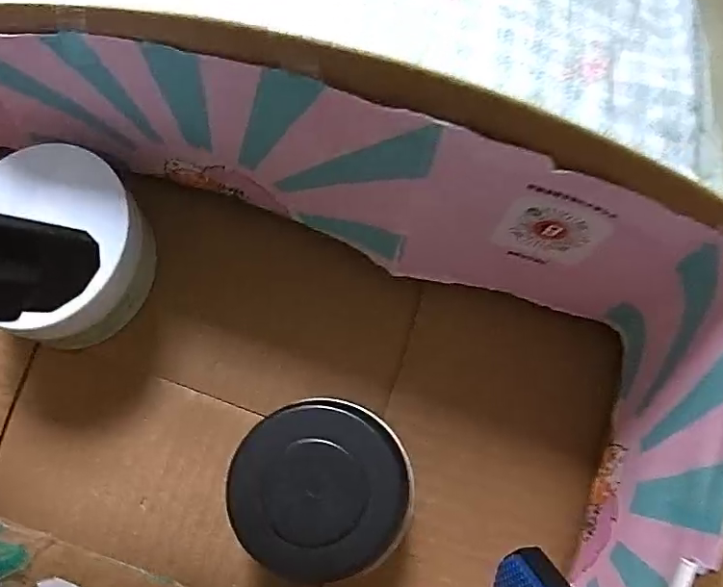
Is it the case that the point at (547, 585) lies farther from the camera than the white jar @ (66, 184)? (yes/no)
Answer: No.
Any idea how far the black-lidded jar @ (319, 491) is from the white jar @ (66, 184)? Tell me briefly.
Answer: Best guess: 129 mm.
Figure out whether the point at (129, 475) or the point at (125, 29) is nearer the camera. Tell me briefly.
Answer: I'd say the point at (125, 29).
I'd like the distance from the camera to the point at (430, 584). Tell me briefly.
Answer: 186 mm, roughly.
